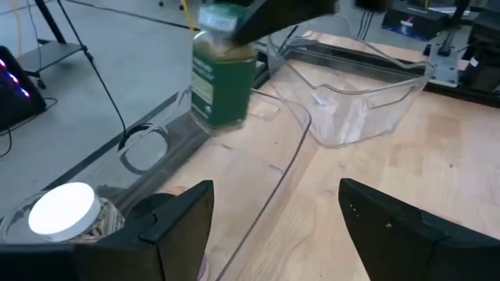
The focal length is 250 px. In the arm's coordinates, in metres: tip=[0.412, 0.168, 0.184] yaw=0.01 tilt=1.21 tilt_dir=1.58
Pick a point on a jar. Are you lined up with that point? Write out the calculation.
Jar: at (223, 74)
Spot straight below the gripper: below the image
Error right in the image ~ -0.034 m
Error up in the image ~ 0.123 m
Image right, in the arm's axes = (cos(yaw), sin(yaw)) = (cos(0.01), sin(0.01)) = (1.000, 0.010)
Image up, in the arm's axes = (-sin(yaw), cos(yaw)) = (-0.010, 1.000)
Move = error right * image right + error up * image up = -0.034 * (1.000, 0.010) + 0.123 * (-0.010, 1.000) = (-0.035, 0.123) m
New position = tip + move = (0.412, 0.168) + (-0.035, 0.123) = (0.377, 0.291) m
Distance to move = sqrt((-0.035)**2 + 0.123**2) = 0.128 m
Lined up (within 0.02 m)? 0.128 >= 0.02, so no
